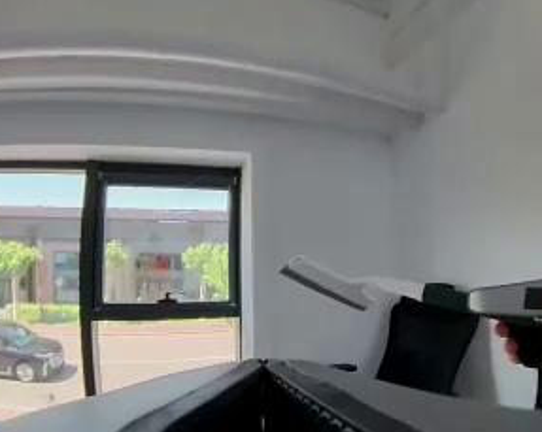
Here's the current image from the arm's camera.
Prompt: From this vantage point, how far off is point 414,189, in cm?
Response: approximately 179.6 centimetres

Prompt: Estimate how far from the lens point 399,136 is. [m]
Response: approximately 1.943 metres

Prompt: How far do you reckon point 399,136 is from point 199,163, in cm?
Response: approximately 141.3 centimetres

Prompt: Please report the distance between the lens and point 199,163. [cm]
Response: approximately 174.1 centimetres

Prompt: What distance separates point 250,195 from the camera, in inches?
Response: approximately 62.3 inches

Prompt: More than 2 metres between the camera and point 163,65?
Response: no

